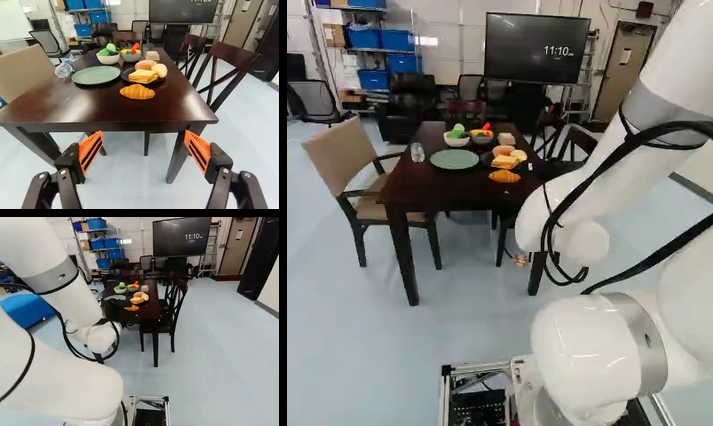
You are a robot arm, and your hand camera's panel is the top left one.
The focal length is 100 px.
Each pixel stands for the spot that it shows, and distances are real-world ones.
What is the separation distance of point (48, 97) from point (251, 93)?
2638mm

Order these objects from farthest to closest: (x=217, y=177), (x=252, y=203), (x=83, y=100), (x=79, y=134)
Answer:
1. (x=79, y=134)
2. (x=83, y=100)
3. (x=217, y=177)
4. (x=252, y=203)

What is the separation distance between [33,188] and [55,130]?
0.317 metres

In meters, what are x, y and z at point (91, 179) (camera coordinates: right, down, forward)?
(-0.408, 0.540, 0.793)

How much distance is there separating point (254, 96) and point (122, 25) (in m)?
3.808

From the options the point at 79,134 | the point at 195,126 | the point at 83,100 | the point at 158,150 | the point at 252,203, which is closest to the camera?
the point at 252,203

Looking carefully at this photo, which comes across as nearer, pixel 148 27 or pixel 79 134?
pixel 79 134

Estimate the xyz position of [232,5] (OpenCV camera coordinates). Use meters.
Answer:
(2.904, -3.386, 3.200)

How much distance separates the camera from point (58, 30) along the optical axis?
3.350 m

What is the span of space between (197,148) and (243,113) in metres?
1.748

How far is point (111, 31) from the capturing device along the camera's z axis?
2559 mm

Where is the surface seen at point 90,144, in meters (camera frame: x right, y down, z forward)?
(-0.073, 0.048, 0.141)

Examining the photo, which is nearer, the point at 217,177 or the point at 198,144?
the point at 217,177

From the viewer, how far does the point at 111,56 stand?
70.7cm

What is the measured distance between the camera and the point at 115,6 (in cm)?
292.3

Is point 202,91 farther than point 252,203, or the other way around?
point 202,91

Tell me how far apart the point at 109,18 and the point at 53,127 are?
3772 mm

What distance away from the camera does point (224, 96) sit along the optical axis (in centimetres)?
55.0

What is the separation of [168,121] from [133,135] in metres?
0.824

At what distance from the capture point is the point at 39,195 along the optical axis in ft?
0.272

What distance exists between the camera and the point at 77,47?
3.311 m

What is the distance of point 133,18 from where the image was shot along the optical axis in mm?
3140

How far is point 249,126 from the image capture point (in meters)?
1.198
